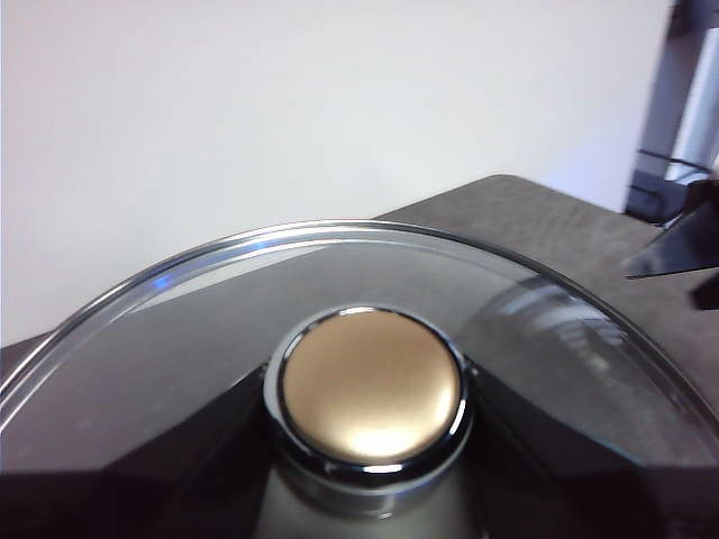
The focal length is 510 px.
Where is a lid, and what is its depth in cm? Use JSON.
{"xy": [161, 345], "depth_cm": 19.0}
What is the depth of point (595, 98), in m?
1.269
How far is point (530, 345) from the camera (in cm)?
19.5
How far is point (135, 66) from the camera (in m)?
0.633
